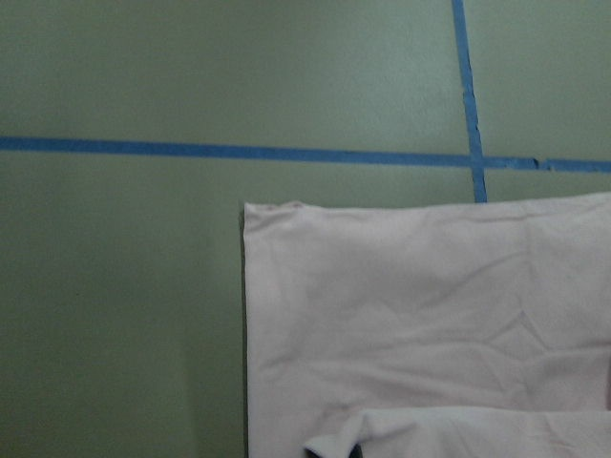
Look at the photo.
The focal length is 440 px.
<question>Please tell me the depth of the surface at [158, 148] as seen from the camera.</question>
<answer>Roughly 31.7 cm</answer>
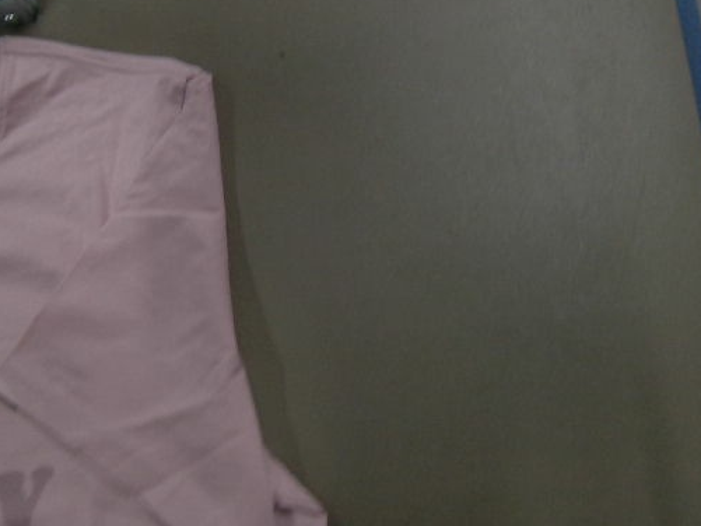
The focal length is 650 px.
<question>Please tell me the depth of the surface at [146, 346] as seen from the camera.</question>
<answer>Roughly 33.9 cm</answer>
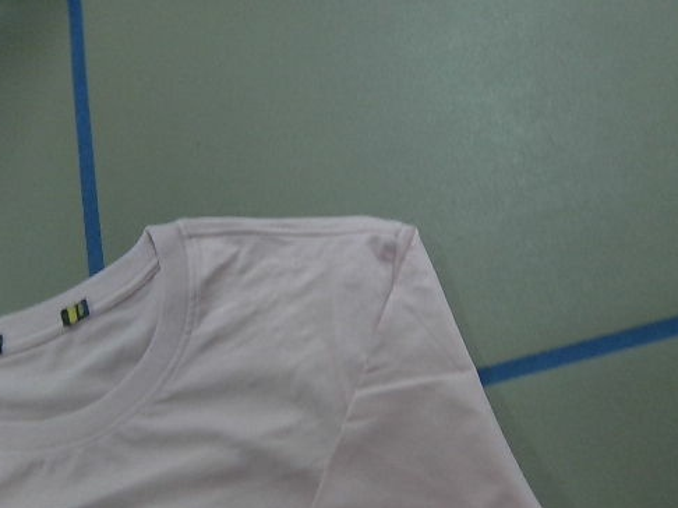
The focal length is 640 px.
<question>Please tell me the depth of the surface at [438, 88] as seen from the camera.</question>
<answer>Roughly 40.4 cm</answer>
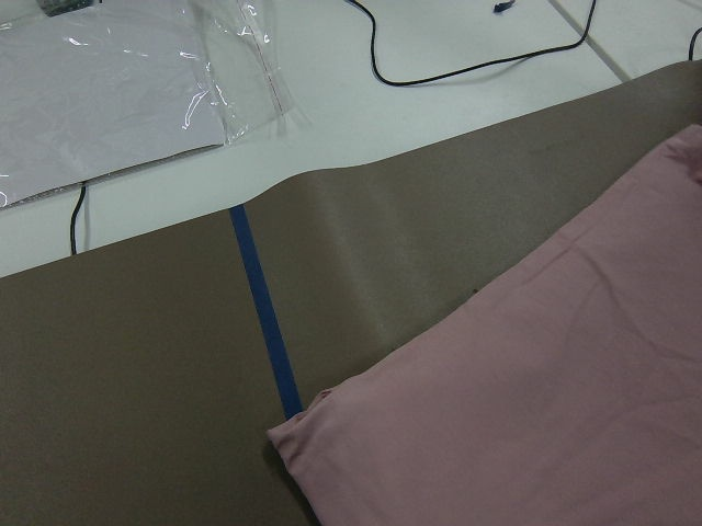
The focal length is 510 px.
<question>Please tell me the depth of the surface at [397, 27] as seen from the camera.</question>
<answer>Roughly 59.4 cm</answer>
